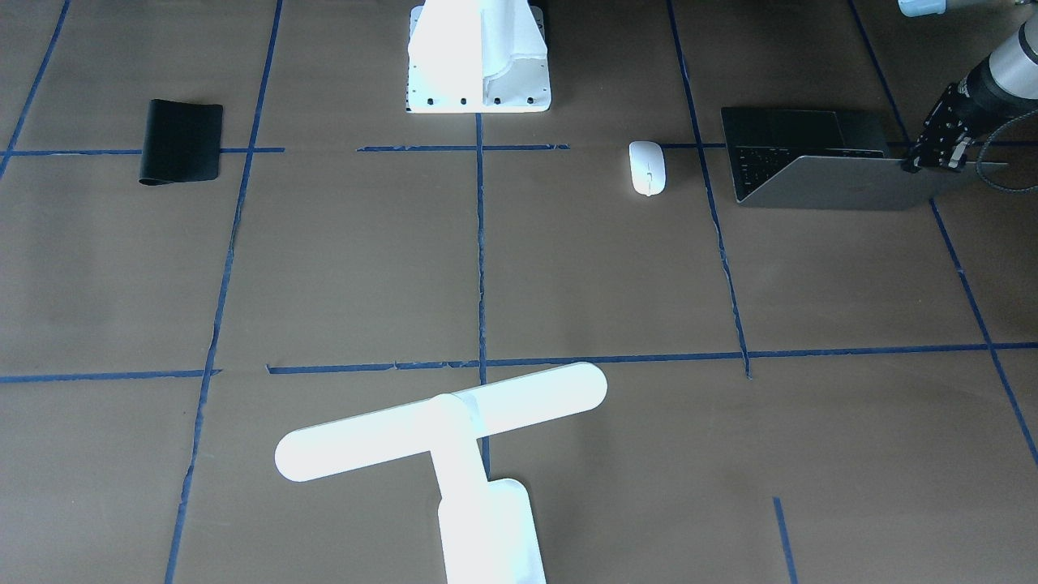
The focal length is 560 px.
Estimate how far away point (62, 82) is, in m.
1.014
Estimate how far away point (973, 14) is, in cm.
120.2
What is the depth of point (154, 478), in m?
0.752
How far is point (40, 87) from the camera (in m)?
1.008
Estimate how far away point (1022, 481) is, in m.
0.799
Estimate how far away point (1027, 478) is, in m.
0.800
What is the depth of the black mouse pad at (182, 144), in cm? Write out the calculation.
Real size ~ 13.2 cm
Edge pixels: (142, 141), (221, 146)
Apparent size = sqrt((221 - 142)**2 + (146 - 141)**2) = 79 px
Distance = focal length * real size / apparent size = 560 * 13.2 / 79 = 93.6 cm
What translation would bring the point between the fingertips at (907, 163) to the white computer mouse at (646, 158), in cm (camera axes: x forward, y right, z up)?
19.8, -31.6, 5.6
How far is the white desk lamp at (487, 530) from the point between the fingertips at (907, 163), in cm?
75.5
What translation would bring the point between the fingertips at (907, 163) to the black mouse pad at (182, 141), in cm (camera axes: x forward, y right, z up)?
19.3, -112.2, 8.4
